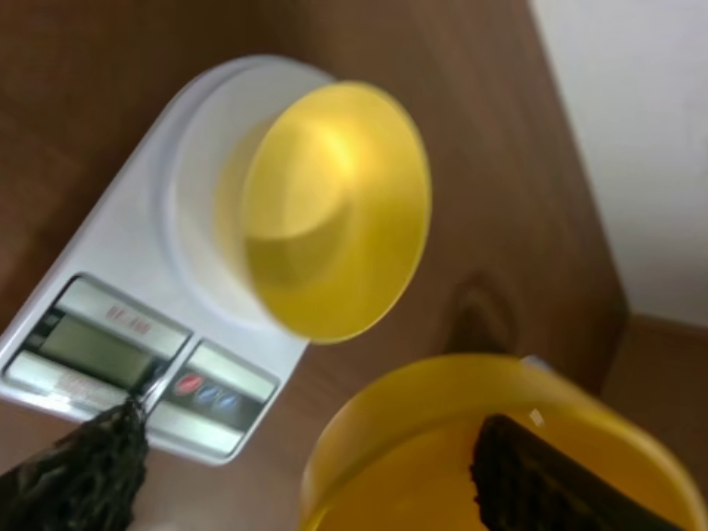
is it lined up with the yellow scoop at (335, 207) within 4 centimeters or not
A. Yes
B. No
Answer:
A.
Estimate depth: the yellow scoop at (335, 207).
A. 60 centimeters
B. 27 centimeters
Answer:
B.
Need to know: does aligning with the scale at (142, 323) require a leftward move of the jaws?
A. Yes
B. No
Answer:
A.
Determine the axial distance between the fingertips and the scale.
A. 20 centimeters
B. 13 centimeters
Answer:
B.
